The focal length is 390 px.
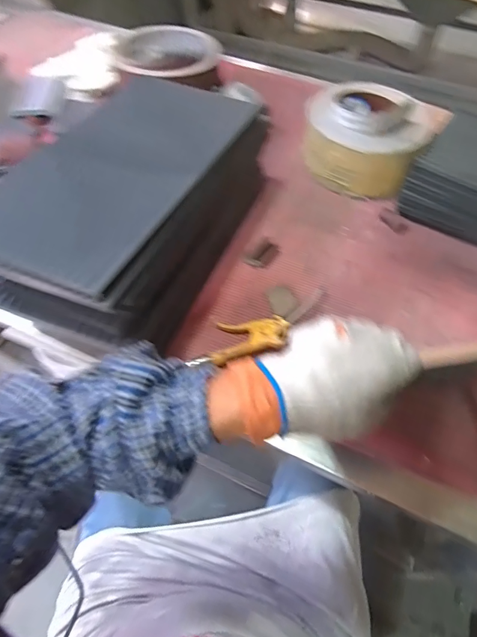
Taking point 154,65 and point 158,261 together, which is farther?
point 154,65

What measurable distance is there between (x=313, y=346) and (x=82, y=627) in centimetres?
47.3

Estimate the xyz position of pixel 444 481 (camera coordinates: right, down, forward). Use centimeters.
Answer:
(27.2, 20.9, 48.9)

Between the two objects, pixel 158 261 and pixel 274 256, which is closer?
pixel 158 261

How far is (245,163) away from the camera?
0.66 m

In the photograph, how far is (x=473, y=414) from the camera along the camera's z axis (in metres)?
0.53

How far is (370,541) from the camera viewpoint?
3.902 feet

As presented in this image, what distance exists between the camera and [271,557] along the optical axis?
572 mm

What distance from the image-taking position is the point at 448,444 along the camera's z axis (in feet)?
1.67

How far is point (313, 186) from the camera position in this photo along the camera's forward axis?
81.1cm

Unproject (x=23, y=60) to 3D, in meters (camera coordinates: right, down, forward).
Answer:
(-0.659, -0.825, 1.319)

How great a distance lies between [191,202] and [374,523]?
3.712ft

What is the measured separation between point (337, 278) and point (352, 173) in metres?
0.24

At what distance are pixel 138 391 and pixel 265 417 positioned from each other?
0.09 meters

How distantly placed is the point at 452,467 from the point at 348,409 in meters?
0.32

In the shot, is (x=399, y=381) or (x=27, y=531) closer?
(x=27, y=531)

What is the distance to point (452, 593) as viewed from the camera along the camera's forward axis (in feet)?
3.42

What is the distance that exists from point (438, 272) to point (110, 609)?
2.245 feet

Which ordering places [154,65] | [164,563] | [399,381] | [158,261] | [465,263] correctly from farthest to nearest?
[154,65] → [465,263] → [164,563] → [158,261] → [399,381]

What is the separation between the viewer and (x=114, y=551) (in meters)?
0.63

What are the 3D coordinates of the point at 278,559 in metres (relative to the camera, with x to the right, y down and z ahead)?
(0.063, 0.329, 0.567)

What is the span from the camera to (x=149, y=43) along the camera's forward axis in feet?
3.13

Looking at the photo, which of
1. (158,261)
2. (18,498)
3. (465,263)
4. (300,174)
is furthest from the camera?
(300,174)
